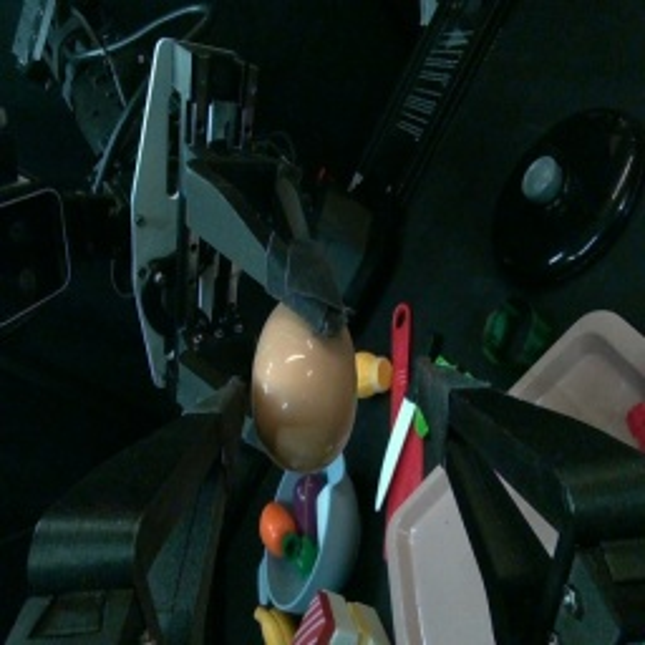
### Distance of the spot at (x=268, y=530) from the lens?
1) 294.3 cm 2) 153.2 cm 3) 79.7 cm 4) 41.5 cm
4

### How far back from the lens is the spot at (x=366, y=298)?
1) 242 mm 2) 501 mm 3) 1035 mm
2

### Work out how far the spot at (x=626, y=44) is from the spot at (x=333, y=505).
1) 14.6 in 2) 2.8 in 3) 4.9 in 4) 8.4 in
1

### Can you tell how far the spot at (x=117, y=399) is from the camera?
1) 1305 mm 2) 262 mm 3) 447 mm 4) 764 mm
4

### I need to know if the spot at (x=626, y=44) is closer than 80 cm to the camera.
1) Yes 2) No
1

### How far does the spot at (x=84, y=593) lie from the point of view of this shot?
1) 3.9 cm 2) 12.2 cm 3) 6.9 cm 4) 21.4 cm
3

